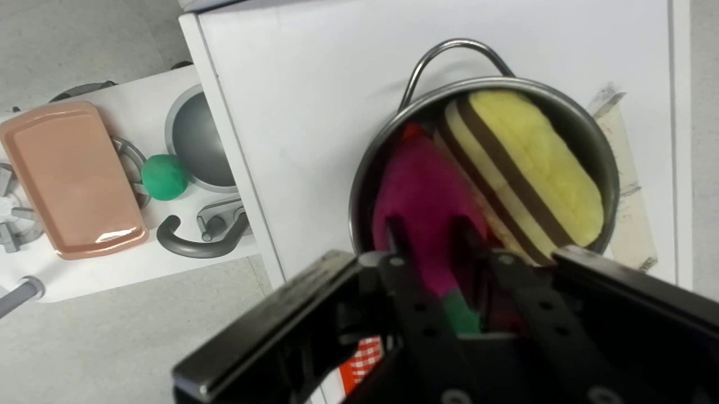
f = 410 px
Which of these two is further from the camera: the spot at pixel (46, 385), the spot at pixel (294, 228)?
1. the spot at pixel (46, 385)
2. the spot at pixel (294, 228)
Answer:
1.
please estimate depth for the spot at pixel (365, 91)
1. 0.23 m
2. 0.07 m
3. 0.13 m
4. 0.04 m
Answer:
1.
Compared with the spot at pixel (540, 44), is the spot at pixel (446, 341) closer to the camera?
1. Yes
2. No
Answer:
1.
